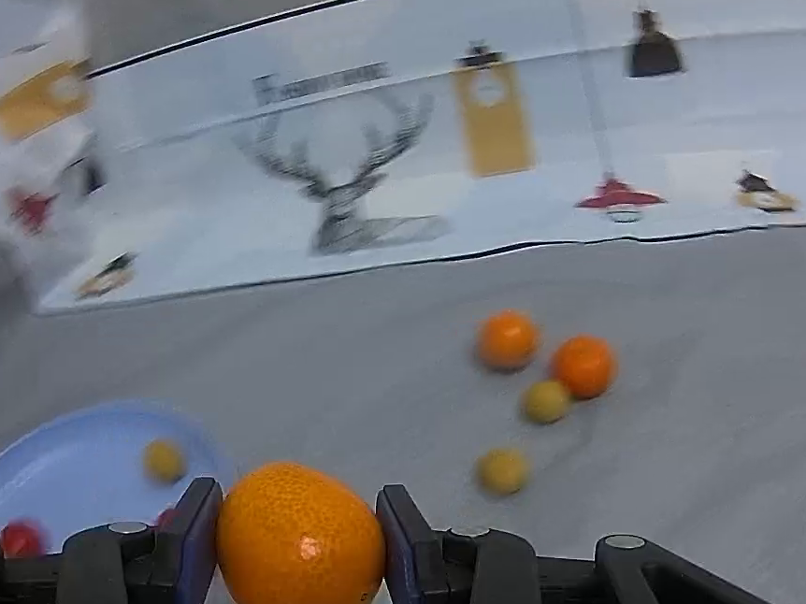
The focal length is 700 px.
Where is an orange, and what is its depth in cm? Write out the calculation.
Location: (299, 547)
Opposite edges: (219, 514), (375, 592)
Apparent size = √((375 - 219)² + (592 - 514)²) = 174 px
Actual size ≈ 3.1 cm
Depth = focal length · actual size / apparent size = 700 · 3.1 / 174 = 12.5 cm
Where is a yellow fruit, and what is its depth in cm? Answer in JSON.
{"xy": [502, 467], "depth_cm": 35.7}
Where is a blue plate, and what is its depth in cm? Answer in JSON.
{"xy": [71, 475], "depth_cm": 44.1}
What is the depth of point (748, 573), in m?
0.269
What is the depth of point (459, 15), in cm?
58.0
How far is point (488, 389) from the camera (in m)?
0.425
